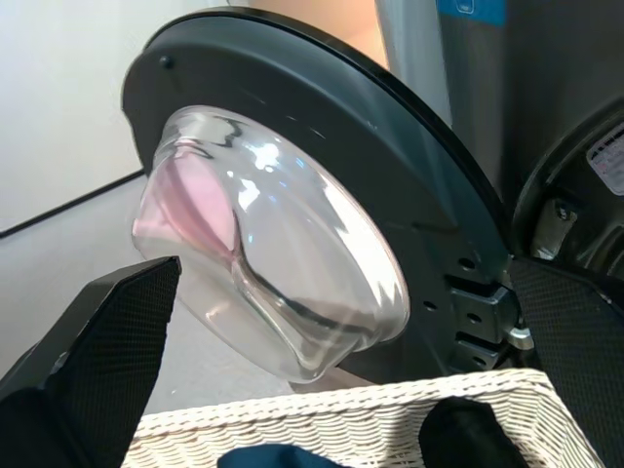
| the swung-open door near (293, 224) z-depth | 282 millimeters |
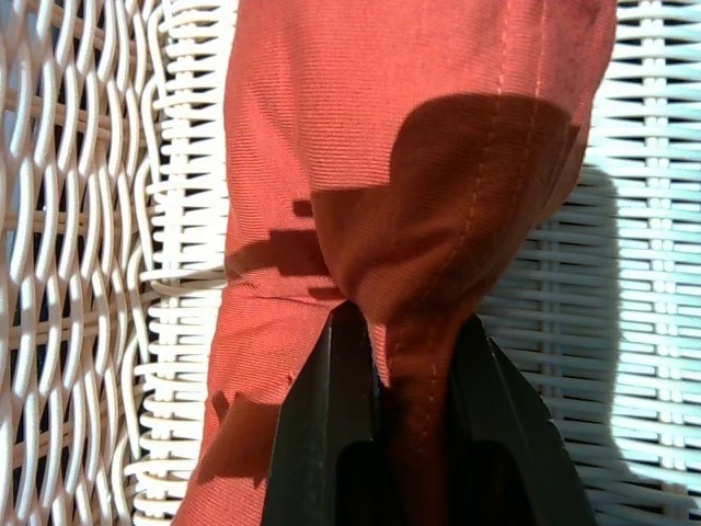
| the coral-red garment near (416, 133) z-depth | 73 millimeters |
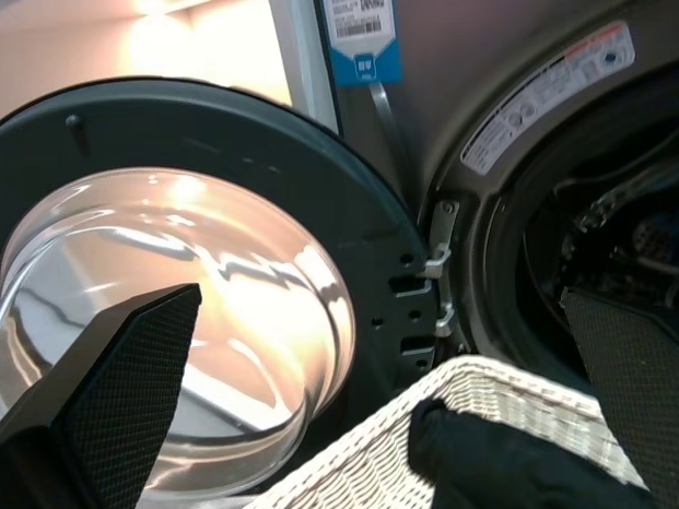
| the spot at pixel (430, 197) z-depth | 351 millimeters |
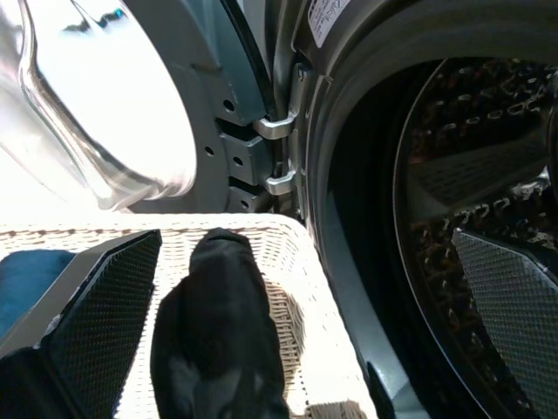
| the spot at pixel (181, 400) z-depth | 260 millimeters |
